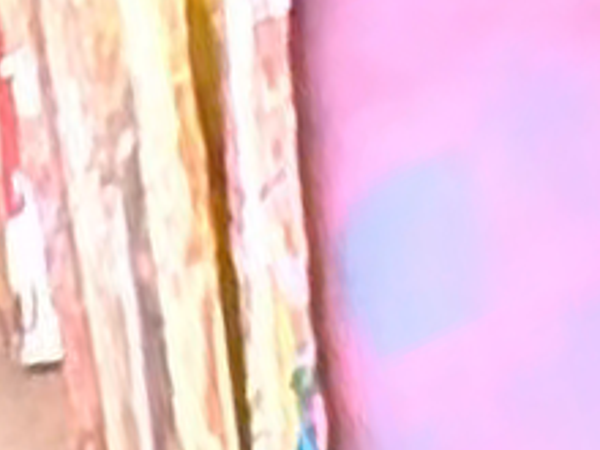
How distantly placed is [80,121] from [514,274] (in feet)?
0.676

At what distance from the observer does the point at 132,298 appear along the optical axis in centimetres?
92.1

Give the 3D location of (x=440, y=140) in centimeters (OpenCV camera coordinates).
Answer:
(6.1, -3.7, 92.8)

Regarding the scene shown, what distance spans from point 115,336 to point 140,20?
156mm

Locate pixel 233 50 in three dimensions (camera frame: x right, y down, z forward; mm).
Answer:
(-29, -74, 891)

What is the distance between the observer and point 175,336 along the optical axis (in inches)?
35.59

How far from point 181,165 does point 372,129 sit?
0.085 m

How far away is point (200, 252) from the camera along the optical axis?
2.990ft

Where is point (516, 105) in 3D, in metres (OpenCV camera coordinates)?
(0.096, -0.053, 0.942)

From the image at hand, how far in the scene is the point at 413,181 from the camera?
927 millimetres

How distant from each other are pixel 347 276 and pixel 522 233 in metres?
0.085

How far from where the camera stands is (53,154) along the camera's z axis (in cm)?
96.4

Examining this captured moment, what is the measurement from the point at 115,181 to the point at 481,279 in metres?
0.170

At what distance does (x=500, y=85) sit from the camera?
940 millimetres

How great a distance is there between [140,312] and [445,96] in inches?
6.46

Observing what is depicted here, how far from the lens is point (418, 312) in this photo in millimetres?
938

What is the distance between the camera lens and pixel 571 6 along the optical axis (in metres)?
0.951

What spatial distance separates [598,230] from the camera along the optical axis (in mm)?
960
